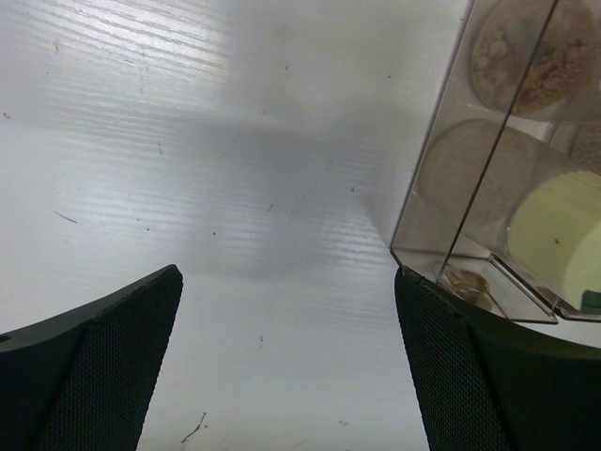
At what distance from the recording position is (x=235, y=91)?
19.0cm

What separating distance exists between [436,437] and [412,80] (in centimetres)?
17.1

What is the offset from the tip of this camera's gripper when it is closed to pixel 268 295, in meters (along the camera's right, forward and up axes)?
(-0.016, 0.098, -0.028)

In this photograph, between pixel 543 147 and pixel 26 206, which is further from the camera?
pixel 26 206

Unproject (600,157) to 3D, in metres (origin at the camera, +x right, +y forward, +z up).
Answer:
(0.193, 0.234, 0.046)

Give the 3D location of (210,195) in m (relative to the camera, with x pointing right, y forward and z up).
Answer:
(-0.052, 0.212, 0.019)

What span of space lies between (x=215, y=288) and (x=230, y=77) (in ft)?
0.423

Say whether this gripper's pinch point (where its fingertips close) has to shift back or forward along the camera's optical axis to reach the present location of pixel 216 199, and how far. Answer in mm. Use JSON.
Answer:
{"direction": "forward", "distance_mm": 64}

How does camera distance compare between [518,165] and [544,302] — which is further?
[544,302]

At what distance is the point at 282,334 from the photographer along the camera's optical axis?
0.264 meters

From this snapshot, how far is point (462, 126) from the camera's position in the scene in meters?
0.212

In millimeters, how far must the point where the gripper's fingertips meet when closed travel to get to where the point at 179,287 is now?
44

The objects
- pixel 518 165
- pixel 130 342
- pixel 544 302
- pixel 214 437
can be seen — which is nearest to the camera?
pixel 130 342

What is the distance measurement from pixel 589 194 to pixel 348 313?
166 millimetres

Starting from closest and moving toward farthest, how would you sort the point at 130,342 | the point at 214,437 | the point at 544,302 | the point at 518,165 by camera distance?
the point at 130,342 < the point at 518,165 < the point at 544,302 < the point at 214,437

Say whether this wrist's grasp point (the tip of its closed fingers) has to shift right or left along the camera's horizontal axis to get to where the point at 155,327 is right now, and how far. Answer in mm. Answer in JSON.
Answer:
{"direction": "left", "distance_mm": 43}

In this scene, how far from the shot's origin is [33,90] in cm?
17.7

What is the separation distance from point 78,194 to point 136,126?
5.2 cm

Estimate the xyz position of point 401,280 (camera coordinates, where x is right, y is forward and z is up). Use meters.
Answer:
(0.037, 0.135, -0.019)

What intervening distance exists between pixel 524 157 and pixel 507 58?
2.21 inches

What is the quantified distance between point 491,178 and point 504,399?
0.129 metres

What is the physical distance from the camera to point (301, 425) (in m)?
0.310

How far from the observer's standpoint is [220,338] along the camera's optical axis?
258 mm

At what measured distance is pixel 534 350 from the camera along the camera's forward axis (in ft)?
0.214

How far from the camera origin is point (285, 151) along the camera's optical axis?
207mm

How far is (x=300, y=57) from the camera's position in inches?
7.36

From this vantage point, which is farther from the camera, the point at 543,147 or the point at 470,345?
the point at 543,147
